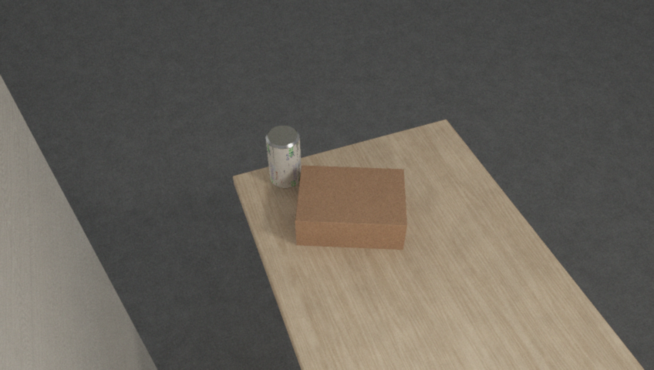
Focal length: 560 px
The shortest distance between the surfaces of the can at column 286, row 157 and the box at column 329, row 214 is 0.017 m.
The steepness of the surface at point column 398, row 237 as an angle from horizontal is 90°.
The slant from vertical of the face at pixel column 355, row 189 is 90°.
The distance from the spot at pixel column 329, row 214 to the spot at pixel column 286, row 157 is 0.154 m.
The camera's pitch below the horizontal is 48°.
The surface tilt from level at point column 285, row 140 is 1°.
